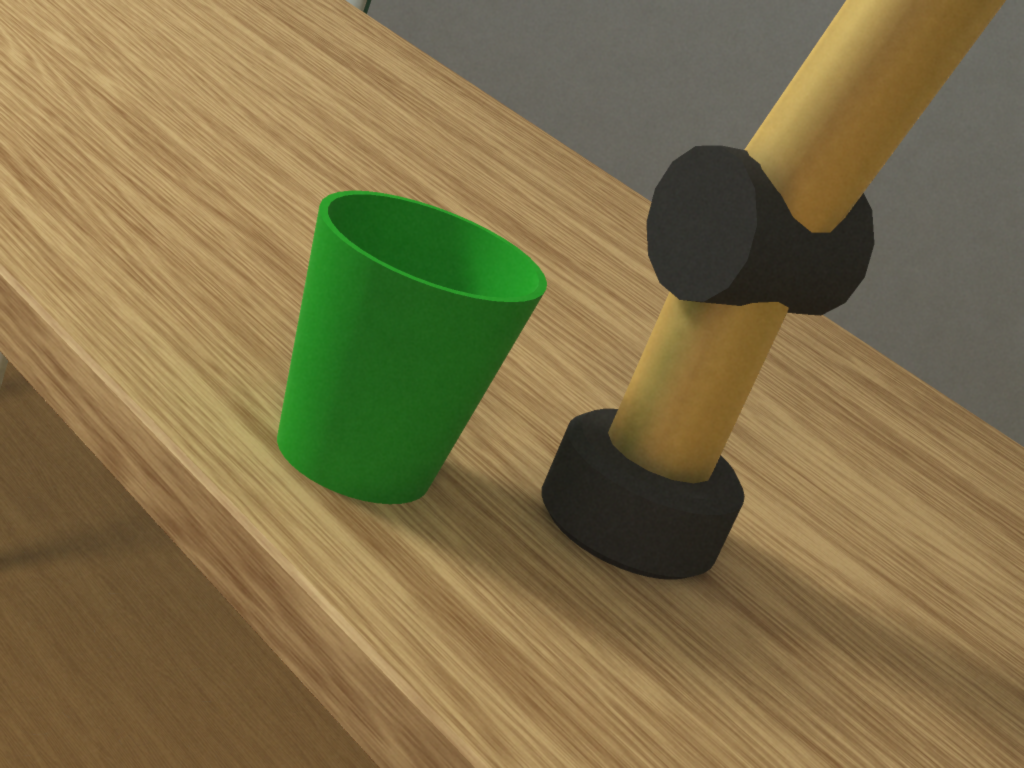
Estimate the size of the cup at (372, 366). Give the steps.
Physical span ≈ 11.0 cm
Endpoints: (315, 481), (450, 212)
Span in pixels = √((450 - 315)² + (481 - 212)²) = 301 px
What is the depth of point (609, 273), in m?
0.92
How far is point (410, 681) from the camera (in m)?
0.50
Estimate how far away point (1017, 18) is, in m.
3.41
